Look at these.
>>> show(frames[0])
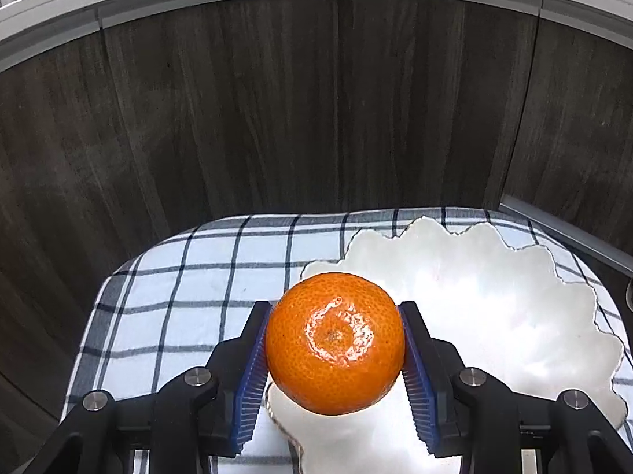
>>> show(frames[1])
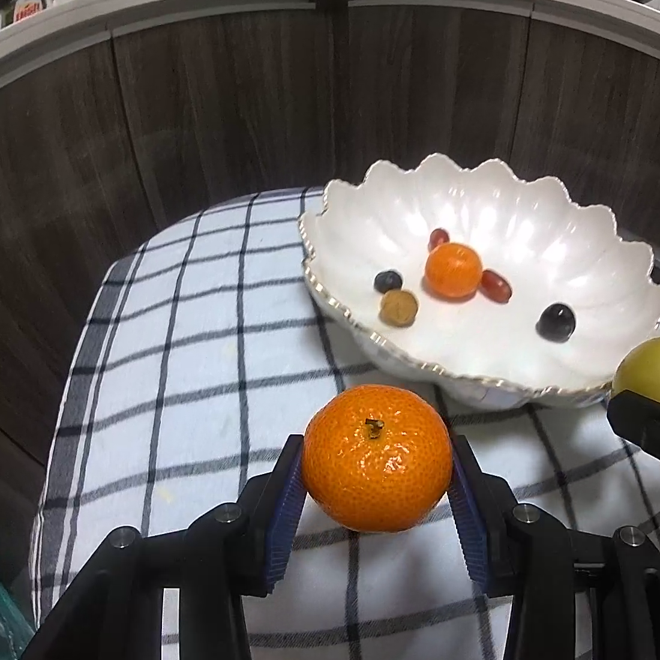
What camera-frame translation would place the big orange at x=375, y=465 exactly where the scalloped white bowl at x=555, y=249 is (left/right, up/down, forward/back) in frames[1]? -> Right 6.9 inches, up 5.0 inches, forward 9.1 inches
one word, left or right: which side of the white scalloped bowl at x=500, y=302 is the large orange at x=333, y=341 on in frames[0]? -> Left
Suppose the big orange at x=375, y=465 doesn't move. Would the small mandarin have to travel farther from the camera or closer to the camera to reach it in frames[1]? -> Closer
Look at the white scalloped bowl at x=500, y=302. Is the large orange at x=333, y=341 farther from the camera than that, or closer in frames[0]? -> Closer
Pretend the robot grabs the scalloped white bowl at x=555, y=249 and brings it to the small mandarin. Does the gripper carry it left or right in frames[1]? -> Left
